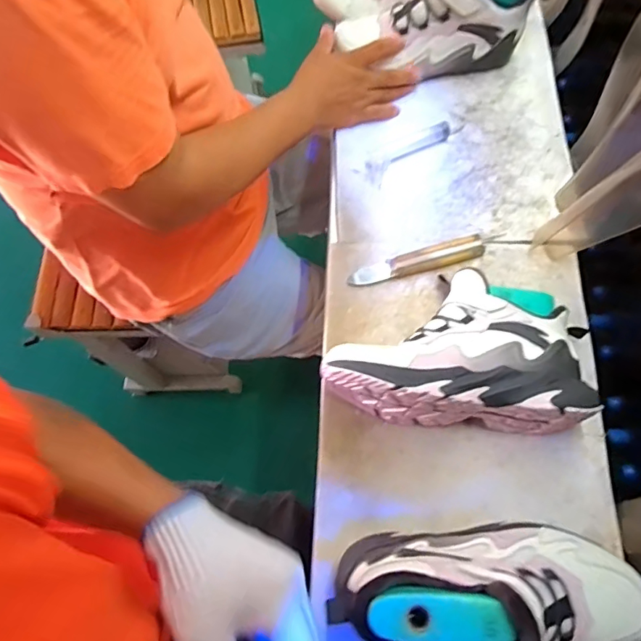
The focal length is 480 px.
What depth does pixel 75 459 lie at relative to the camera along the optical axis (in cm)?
38.0

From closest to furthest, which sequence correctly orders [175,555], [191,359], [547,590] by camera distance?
1. [175,555]
2. [547,590]
3. [191,359]

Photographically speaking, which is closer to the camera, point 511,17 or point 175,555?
point 175,555

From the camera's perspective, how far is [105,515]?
379 millimetres

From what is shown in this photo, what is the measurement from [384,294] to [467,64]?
358 millimetres

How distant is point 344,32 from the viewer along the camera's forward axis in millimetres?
659

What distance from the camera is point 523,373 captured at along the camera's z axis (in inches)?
17.43

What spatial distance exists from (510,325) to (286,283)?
0.399 m

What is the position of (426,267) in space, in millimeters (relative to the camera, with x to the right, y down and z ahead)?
(126, -63, 574)

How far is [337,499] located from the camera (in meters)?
0.489

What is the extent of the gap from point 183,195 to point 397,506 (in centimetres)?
39.1

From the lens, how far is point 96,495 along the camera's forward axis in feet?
1.244

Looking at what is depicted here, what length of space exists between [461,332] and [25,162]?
1.429 feet

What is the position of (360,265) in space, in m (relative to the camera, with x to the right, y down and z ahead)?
(0.048, -0.066, 0.583)

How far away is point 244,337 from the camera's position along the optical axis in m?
0.793

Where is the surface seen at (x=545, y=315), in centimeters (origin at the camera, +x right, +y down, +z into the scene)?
(23.5, -0.6, 50.4)

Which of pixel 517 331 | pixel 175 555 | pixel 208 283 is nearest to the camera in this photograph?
pixel 175 555

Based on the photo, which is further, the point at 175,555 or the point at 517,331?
the point at 517,331

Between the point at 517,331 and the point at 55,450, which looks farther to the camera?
the point at 517,331

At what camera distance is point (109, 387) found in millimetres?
1196

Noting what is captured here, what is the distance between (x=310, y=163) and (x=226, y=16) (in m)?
0.488

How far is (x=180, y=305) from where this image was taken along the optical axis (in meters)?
0.714

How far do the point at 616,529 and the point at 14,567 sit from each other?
0.502 meters
